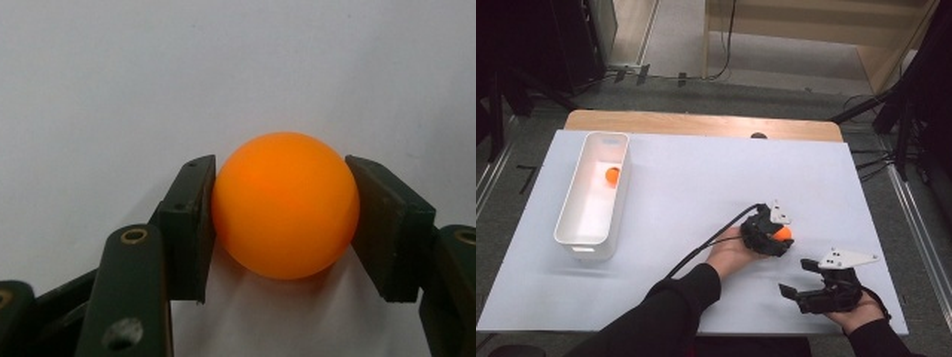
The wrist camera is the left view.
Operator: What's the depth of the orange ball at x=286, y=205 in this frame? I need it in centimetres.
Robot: Close to 6.5 centimetres.
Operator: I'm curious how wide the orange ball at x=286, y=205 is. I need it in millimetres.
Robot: 33 millimetres or so.
